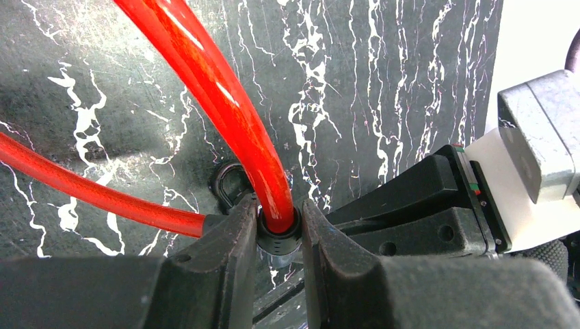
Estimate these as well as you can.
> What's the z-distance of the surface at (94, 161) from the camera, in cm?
The surface at (94, 161) sits about 21.1 centimetres away.
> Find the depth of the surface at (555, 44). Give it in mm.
543 millimetres.
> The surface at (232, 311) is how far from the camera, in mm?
It's roughly 72 millimetres from the lens.
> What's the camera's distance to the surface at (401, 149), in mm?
462 millimetres, roughly.
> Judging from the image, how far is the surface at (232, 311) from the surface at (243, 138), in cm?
That's roughly 4.8 centimetres.
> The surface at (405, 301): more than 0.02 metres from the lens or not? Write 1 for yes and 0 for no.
1
